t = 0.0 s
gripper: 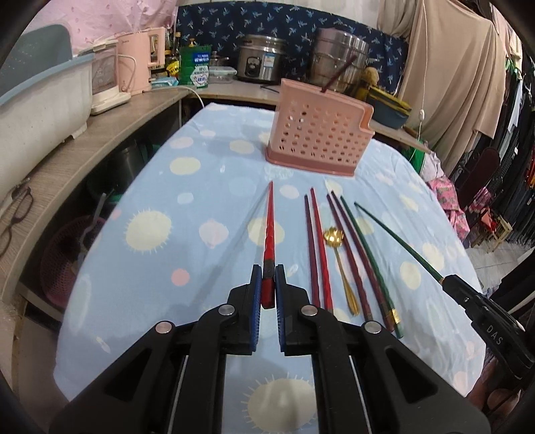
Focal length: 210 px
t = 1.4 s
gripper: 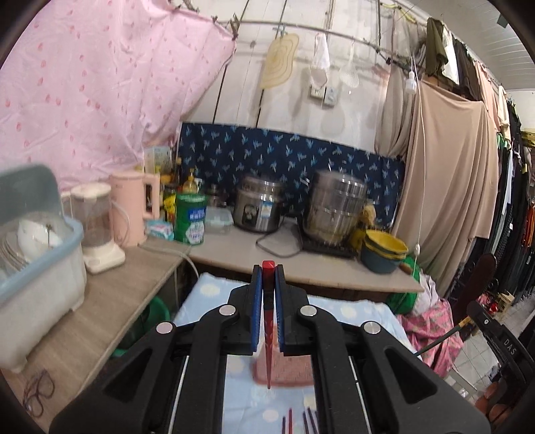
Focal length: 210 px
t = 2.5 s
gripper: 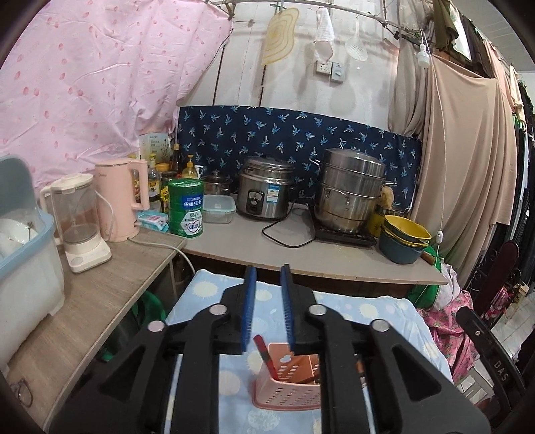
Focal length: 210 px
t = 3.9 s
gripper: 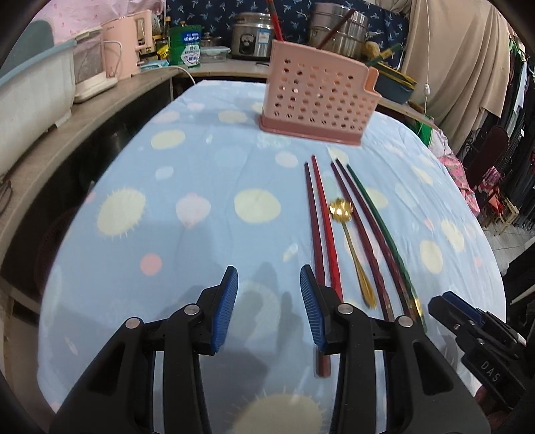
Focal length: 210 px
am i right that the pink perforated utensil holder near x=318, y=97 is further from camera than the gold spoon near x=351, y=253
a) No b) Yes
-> b) Yes
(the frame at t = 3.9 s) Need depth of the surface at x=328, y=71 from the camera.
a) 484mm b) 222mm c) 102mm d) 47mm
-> b) 222mm
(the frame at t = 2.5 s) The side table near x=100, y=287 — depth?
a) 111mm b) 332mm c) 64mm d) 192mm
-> b) 332mm
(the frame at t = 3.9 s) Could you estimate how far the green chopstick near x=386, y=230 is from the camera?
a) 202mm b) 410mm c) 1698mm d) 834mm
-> a) 202mm
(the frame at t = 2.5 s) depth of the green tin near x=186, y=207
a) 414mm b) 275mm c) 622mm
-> c) 622mm
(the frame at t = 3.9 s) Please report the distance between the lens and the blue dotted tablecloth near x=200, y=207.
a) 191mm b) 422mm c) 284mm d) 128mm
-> a) 191mm
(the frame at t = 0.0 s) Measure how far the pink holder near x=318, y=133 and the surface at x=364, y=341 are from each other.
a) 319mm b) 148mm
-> a) 319mm
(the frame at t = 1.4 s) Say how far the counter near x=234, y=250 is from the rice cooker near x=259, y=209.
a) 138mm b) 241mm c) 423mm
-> b) 241mm
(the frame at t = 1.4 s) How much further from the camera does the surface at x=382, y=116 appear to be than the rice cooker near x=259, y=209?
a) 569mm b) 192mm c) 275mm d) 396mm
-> b) 192mm
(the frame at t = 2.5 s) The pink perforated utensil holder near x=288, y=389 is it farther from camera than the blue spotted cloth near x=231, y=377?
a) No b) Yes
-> a) No
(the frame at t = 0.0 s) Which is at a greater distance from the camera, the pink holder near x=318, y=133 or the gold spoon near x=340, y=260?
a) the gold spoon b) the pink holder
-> b) the pink holder
